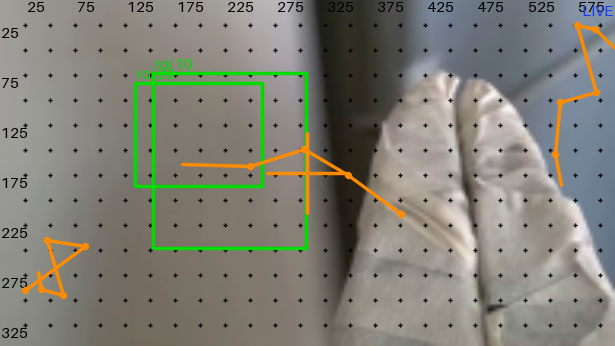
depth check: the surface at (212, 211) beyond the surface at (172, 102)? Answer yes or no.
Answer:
Yes.
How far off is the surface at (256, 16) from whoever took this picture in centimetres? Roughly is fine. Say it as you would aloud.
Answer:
Fifty-one centimetres.
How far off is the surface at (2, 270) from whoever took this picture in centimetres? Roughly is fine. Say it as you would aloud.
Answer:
Forty-seven centimetres.
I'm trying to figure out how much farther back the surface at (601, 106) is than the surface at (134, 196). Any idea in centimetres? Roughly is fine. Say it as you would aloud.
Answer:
Twenty-eight centimetres.
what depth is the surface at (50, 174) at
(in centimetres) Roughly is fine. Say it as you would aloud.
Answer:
Forty-six centimetres.
